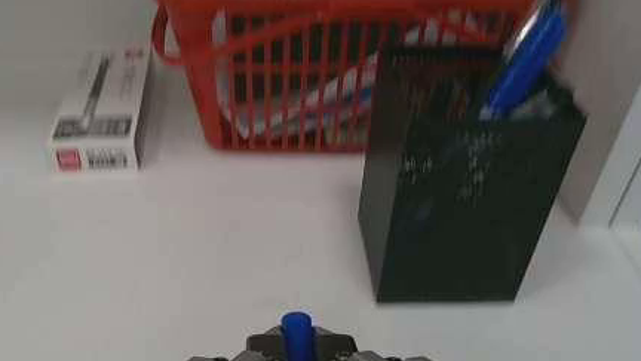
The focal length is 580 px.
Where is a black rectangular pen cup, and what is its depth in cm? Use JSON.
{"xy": [469, 196], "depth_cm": 25.2}
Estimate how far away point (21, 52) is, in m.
0.52
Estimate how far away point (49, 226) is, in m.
0.34
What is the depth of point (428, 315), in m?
0.29
